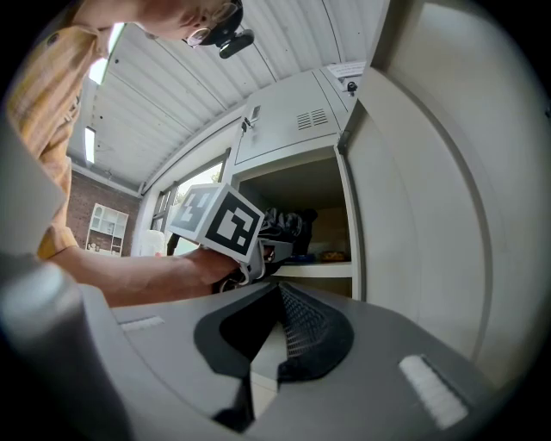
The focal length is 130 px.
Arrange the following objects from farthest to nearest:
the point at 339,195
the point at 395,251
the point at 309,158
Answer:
the point at 339,195 → the point at 309,158 → the point at 395,251

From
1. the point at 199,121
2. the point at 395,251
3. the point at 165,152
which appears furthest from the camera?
the point at 165,152

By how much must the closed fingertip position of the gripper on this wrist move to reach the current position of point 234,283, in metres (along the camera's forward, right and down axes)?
(0.052, -0.050, 0.034)

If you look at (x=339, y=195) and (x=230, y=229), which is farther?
(x=339, y=195)

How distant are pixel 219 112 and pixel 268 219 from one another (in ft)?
6.091

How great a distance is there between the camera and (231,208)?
131 mm

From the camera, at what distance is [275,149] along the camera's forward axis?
26.8 cm

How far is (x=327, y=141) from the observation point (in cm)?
21.5

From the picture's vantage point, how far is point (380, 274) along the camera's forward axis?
11.6 cm

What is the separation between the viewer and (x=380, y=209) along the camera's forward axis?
4.80 inches

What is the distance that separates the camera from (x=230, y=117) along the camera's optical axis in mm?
1252

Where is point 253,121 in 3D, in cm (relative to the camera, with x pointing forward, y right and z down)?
(34.2, -7.2, -29.9)

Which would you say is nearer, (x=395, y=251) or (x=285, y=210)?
(x=395, y=251)

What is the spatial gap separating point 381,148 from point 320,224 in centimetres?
47.1

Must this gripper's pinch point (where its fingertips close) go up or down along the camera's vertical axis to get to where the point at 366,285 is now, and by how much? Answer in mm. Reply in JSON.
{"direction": "down", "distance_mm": 32}

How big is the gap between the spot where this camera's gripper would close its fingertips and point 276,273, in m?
0.123

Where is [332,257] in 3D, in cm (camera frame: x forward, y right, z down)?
(46.0, 21.1, 15.0)

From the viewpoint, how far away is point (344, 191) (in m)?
0.180

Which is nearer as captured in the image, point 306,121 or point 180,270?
point 180,270

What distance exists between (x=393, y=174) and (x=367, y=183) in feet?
0.160

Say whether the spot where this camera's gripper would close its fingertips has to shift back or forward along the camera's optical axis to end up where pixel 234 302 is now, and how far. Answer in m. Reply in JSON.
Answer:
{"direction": "back", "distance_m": 0.037}

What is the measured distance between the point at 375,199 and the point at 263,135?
0.973ft

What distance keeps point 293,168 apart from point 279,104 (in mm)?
229

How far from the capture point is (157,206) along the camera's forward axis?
253.5 centimetres

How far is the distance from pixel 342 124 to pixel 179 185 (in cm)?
295.8

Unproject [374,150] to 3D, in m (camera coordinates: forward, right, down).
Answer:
(0.121, 0.114, -0.080)

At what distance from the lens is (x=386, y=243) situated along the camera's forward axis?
11.0 centimetres
